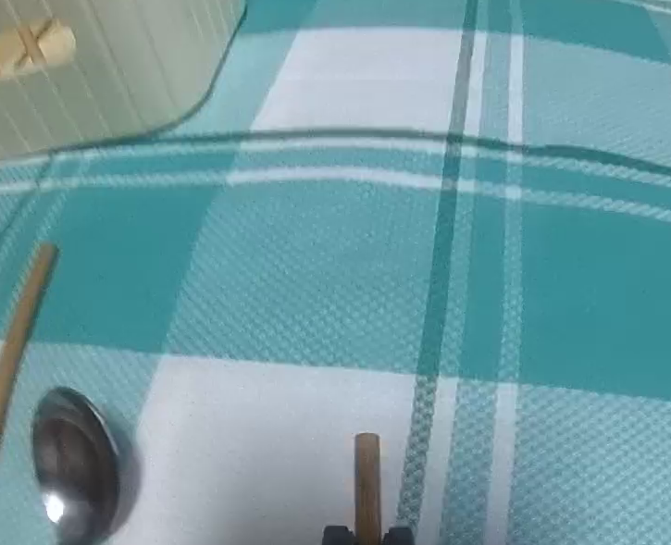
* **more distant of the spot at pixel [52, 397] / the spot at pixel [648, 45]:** spot at pixel [648, 45]
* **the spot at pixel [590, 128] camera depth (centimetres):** 20.1
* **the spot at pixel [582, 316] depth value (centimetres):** 15.4
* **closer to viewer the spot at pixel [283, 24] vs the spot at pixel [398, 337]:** spot at pixel [398, 337]
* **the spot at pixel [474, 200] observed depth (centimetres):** 18.4
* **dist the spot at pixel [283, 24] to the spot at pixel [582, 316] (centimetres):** 20.2
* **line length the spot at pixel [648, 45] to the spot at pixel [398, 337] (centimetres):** 20.7
